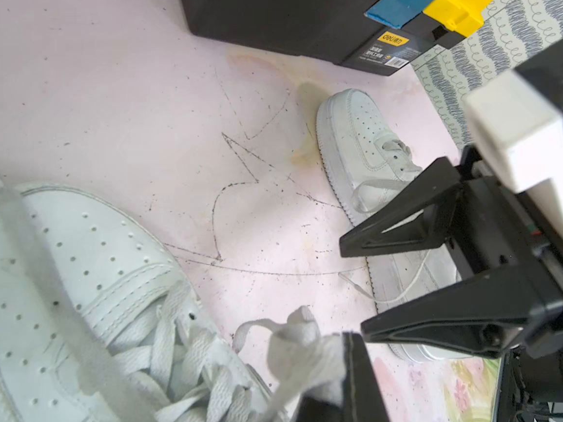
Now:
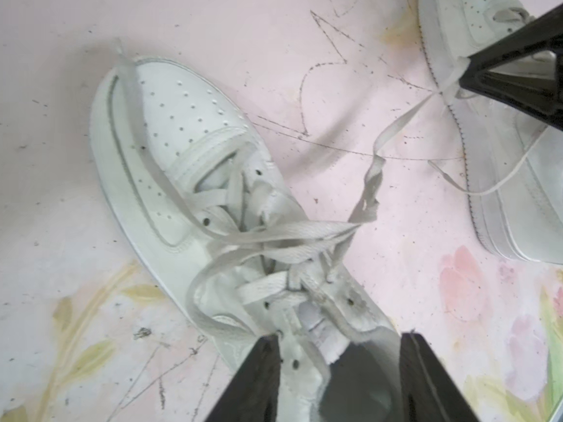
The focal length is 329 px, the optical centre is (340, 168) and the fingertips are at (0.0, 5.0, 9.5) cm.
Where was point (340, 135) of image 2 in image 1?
[255, 256]
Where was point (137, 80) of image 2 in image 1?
[27, 214]
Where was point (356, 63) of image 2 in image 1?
[267, 182]
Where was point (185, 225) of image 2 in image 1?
[83, 409]
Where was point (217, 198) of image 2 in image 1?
[138, 360]
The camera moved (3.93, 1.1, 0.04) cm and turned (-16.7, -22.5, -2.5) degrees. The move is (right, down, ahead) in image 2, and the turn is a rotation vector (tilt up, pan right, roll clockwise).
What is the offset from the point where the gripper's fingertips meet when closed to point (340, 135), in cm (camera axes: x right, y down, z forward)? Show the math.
Same point in image 1: (255, 256)
Lens distortion: small
Corrected for the turn = (255, 256) rotated by (16.7, 22.5, 2.5) degrees = (386, 155)
Parallax in x = 386 - 340 = 46 px
Pixels from centre = 386 - 340 = 46 px
Depth = (focal length * move right - pixels from centre * move ahead) / parallax = (329 * 3.93 - 46 * 0.04) / 46 = (1292.97 - 1.84) / 46 = 1291.13 / 46 = 28.1 cm
Right of the camera ≈ 0.0 cm
Down from the camera ≈ -2.6 cm
From the fingertips = (right, down, depth) - fingertips = (0.0, -2.6, 28.1) - (0.0, 5.0, 9.5) = (0.0, -7.6, 18.6) cm
If I closed now, would that point be between the fingertips? no
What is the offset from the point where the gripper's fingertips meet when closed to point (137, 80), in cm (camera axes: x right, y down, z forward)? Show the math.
Same point in image 1: (27, 214)
Lens distortion: small
Corrected for the turn = (27, 214) rotated by (16.7, 22.5, 2.5) degrees = (213, 108)
Parallax in x = 213 - 137 = 76 px
Pixels from centre = 213 - 340 = -127 px
Depth = (focal length * move right - pixels from centre * move ahead) / parallax = (329 * 3.93 - (-127) * 0.04) / 76 = (1292.97 - (-5.08)) / 76 = 1298.05 / 76 = 17.1 cm
Right of the camera ≈ -10.5 cm
Down from the camera ≈ -4.3 cm
From the fingertips = (right, down, depth) - fingertips = (-10.5, -4.3, 17.1) - (0.0, 5.0, 9.5) = (-10.5, -9.3, 7.6) cm
If I closed now, would that point be between the fingertips? no
